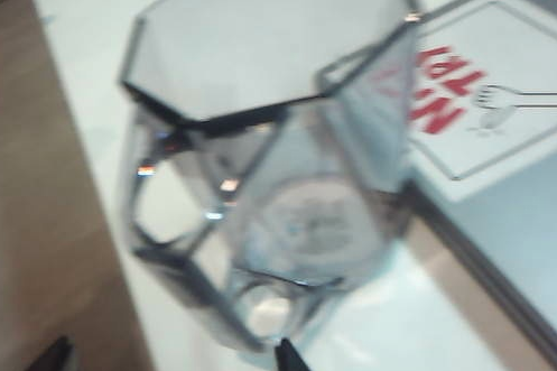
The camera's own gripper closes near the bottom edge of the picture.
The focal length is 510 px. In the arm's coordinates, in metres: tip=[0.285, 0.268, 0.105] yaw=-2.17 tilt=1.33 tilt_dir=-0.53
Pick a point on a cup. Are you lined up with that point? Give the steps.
Cup: pixel (274, 132)
Going straight down, the gripper lands: below the image
Error right in the image: about 0.022 m
Error up in the image: about 0.042 m
Image right, in the arm's axes = (cos(yaw), sin(yaw)) = (cos(-2.17), sin(-2.17)) = (-0.564, -0.826)
Image up, in the arm's axes = (-sin(yaw), cos(yaw)) = (0.826, -0.564)
Move = error right * image right + error up * image up = 0.022 * (-0.564, -0.826) + 0.042 * (0.826, -0.564) = (0.022, -0.042) m
Target = tip + move = (0.285, 0.268) + (0.022, -0.042) = (0.307, 0.226) m
Distance to move = sqrt(0.022^2 + (-0.042)^2) = 0.047 m
Lined up (within 0.02 m)? 0.047 >= 0.02, so no
